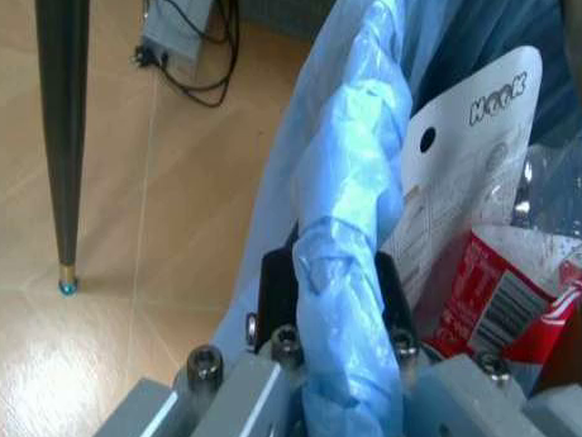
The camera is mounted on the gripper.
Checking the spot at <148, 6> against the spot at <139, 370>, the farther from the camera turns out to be the spot at <148, 6>.
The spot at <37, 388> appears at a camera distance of 71 cm.
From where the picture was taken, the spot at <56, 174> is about 52 cm away.
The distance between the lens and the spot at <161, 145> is 93 cm.
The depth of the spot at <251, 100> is 105 cm.
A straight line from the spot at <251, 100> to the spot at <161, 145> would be 25 cm long.
